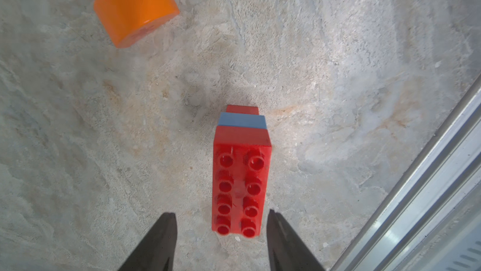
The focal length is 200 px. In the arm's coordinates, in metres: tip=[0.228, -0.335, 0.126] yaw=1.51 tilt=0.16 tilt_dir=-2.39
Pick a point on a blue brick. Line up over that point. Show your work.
Blue brick: at (231, 119)
Where the gripper would land: (226, 189)
Gap right in the picture ≈ -0.001 m
Gap up in the picture ≈ 0.027 m
Picture right, in the arm's axes = (cos(yaw), sin(yaw)) = (cos(1.51), sin(1.51)) = (0.061, 0.998)
Picture up, in the arm's axes = (-sin(yaw), cos(yaw)) = (-0.998, 0.061)
Move = gap right × picture right + gap up × picture up = -0.001 × (0.061, 0.998) + 0.027 × (-0.998, 0.061) = (-0.027, 0.001) m
New position = tip + move = (0.228, -0.335) + (-0.027, 0.001) = (0.201, -0.334) m
Length of the move = √((-0.027)² + 0.001²) = 0.027 m
Already lined up (within 0.02 m)? 0.027 ≥ 0.02, so no
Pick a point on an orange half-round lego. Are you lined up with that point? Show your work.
Orange half-round lego: at (136, 5)
Where the gripper would land: (226, 189)
Gap right in the picture ≈ -0.072 m
Gap up in the picture ≈ 0.096 m
Picture right, in the arm's axes = (cos(yaw), sin(yaw)) = (cos(1.51), sin(1.51)) = (0.061, 0.998)
Picture up, in the arm's axes = (-sin(yaw), cos(yaw)) = (-0.998, 0.061)
Move = gap right × picture right + gap up × picture up = -0.072 × (0.061, 0.998) + 0.096 × (-0.998, 0.061) = (-0.100, -0.066) m
New position = tip + move = (0.228, -0.335) + (-0.100, -0.066) = (0.128, -0.401) m
Length of the move = √((-0.100)² + (-0.066)²) = 0.120 m
Lined up (within 0.02 m)? 0.120 ≥ 0.02, so no
